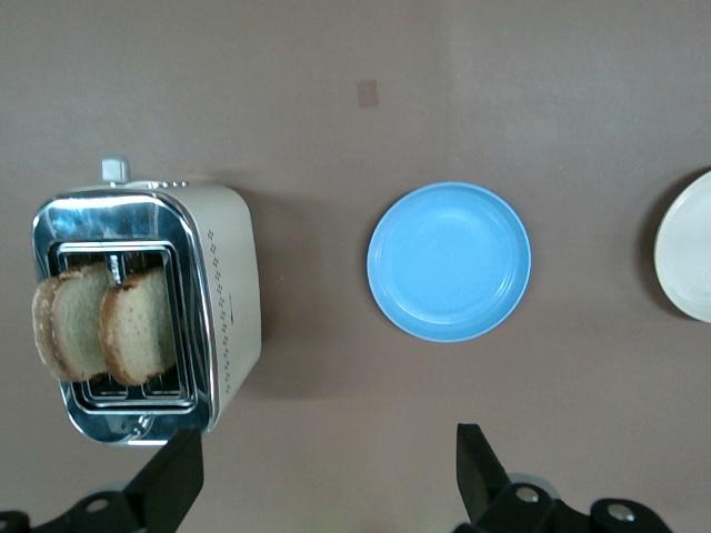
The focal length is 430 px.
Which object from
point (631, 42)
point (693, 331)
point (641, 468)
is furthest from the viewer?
point (641, 468)

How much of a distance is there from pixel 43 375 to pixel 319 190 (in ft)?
1.563

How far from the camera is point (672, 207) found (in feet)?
1.661

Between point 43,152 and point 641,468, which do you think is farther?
point 641,468

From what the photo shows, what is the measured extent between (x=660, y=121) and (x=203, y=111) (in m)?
0.546

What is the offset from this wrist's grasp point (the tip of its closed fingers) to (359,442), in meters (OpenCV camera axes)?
(0.011, 0.182, 0.448)

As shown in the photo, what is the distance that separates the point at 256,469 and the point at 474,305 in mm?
396

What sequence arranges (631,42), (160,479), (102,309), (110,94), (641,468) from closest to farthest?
1. (160,479)
2. (102,309)
3. (631,42)
4. (110,94)
5. (641,468)

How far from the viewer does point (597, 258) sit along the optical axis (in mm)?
543

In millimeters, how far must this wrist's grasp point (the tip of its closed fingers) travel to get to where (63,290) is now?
306

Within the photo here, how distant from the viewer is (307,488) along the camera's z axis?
633 millimetres

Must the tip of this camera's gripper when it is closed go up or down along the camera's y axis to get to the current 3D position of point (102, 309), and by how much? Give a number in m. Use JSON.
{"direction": "up", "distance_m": 0.031}

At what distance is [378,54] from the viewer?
1.639ft

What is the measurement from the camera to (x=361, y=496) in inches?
24.90

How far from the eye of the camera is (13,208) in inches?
21.84

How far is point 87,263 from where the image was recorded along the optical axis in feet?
1.268

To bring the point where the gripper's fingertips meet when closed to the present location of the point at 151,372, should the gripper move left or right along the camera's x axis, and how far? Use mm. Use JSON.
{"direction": "left", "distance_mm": 179}

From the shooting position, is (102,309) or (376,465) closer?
(102,309)

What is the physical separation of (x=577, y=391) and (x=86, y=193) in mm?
619

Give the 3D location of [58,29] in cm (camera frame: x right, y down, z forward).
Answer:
(-35.5, -28.6, 50.5)

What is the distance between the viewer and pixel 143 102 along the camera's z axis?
0.520 meters

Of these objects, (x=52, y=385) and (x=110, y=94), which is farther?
(x=52, y=385)

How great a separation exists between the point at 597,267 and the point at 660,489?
348mm

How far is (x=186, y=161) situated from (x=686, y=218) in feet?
2.013

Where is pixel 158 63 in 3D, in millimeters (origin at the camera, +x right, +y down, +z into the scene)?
(-240, -248, 510)

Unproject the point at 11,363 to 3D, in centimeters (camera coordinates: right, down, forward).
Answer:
(-49.2, 13.1, 60.5)

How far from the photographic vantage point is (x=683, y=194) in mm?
504
